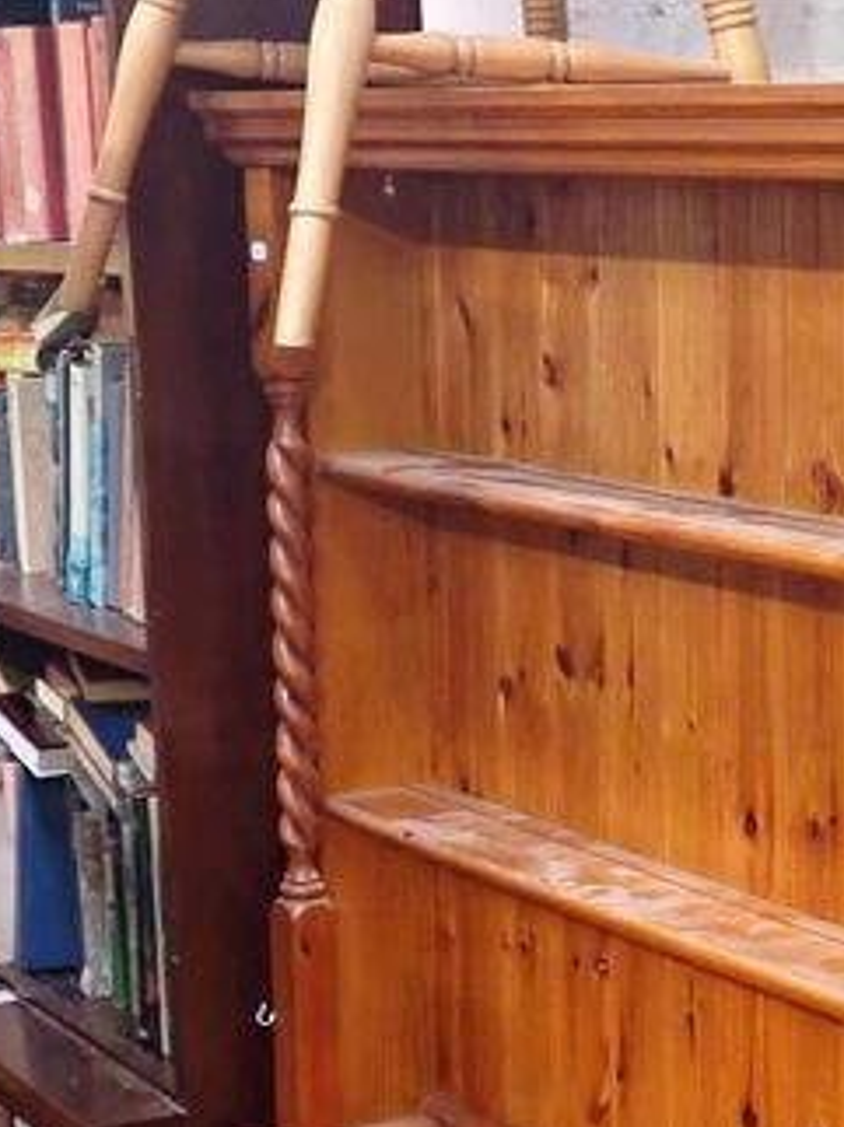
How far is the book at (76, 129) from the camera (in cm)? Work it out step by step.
Endpoints: (63, 21), (75, 236)
Actual span ≈ 20.6 cm
Span in the image = √((75 − 63)² + (236 − 21)²) = 215 px
Focal length ≈ 2930 px
Distance from the camera = focal length × actual span / span in the image = 2930 × 20.6 / 215 = 280.7 cm
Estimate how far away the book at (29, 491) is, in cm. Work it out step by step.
Endpoints: (33, 373), (32, 577)
Actual span ≈ 21.2 cm
Span in the image = √((33 − 32)² + (577 − 373)²) = 204 px
Distance from the camera = focal length × actual span / span in the image = 2930 × 21.2 / 204 = 304.5 cm
